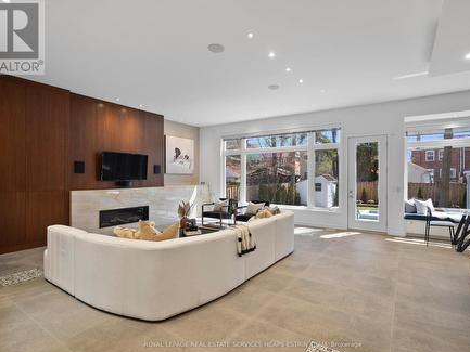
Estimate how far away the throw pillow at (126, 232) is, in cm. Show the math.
Endpoints: (113, 231), (139, 234)
Physical size: about 28.4 cm
Size in pixels = sqrt((139 - 113)^2 + (234 - 231)^2) = 26 px
Focal length: about 260 px
Distance = focal length * physical size / size in pixels = 260 * 28.4 / 26 = 284.0 cm
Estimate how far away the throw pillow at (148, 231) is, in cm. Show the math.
Endpoints: (137, 232), (160, 232)
Physical size: about 24.6 cm
Size in pixels = 160 - 137 = 23 px
Distance = focal length * physical size / size in pixels = 260 * 24.6 / 23 = 278.1 cm
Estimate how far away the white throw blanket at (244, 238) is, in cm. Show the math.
Endpoints: (240, 225), (243, 255)
Physical size: about 37.1 cm
Size in pixels = sqrt((243 - 240)^2 + (255 - 225)^2) = 30 px
Distance = focal length * physical size / size in pixels = 260 * 37.1 / 30 = 321.5 cm
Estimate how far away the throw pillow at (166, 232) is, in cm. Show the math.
Endpoints: (154, 240), (180, 226)
Physical size: about 31.7 cm
Size in pixels = sqrt((180 - 154)^2 + (240 - 226)^2) = 30 px
Distance = focal length * physical size / size in pixels = 260 * 31.7 / 30 = 274.7 cm
